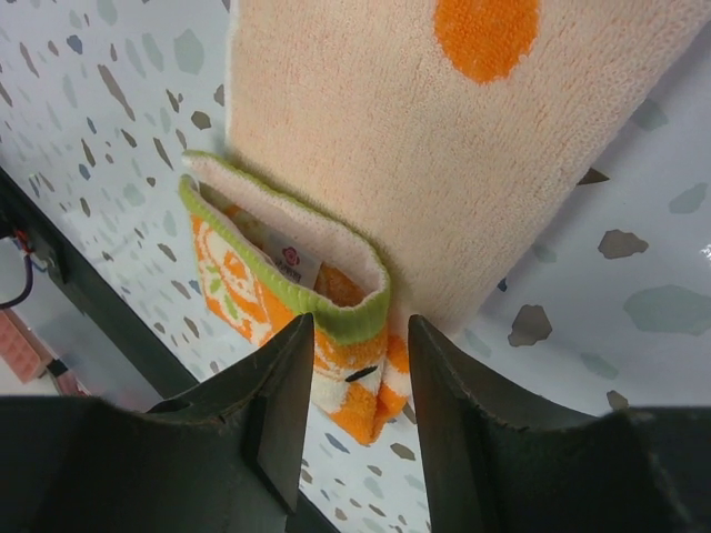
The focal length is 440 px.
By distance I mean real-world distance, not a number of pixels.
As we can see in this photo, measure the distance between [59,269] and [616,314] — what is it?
0.500m

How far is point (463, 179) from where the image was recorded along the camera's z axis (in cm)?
12.3

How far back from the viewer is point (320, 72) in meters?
0.136

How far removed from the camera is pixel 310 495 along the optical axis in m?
0.365

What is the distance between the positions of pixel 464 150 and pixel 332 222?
0.058m

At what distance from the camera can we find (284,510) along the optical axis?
0.316ft

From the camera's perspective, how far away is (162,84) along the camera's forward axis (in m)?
0.197

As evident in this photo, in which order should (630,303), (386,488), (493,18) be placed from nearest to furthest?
(493,18) → (630,303) → (386,488)

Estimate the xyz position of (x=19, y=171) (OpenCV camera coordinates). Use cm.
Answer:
(-31.7, -9.4, 39.7)

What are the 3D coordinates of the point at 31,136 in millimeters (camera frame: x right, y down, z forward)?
(-256, -106, 332)

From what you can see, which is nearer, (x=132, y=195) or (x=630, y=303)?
(x=630, y=303)

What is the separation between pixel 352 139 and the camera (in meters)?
0.141

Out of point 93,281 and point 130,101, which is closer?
point 130,101

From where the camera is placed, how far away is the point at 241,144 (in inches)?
6.97

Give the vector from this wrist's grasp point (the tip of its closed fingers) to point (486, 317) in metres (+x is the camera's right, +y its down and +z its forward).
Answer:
(0.044, -0.003, 0.003)

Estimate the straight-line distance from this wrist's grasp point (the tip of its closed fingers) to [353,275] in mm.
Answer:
23

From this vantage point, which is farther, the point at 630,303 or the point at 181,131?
the point at 181,131

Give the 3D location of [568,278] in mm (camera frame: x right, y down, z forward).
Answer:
(59, 1, 126)

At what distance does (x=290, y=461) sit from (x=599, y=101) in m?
0.106

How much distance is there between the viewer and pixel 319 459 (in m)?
0.310

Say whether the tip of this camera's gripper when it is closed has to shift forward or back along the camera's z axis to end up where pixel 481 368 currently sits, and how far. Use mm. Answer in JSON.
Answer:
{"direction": "back", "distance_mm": 52}

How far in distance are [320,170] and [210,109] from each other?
0.066 meters

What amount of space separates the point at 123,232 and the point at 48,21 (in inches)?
5.35

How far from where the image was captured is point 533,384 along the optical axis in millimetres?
155

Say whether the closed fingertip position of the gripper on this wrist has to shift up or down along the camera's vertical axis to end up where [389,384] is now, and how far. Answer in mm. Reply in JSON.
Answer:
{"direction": "down", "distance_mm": 29}

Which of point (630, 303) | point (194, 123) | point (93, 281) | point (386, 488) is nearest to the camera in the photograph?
point (630, 303)
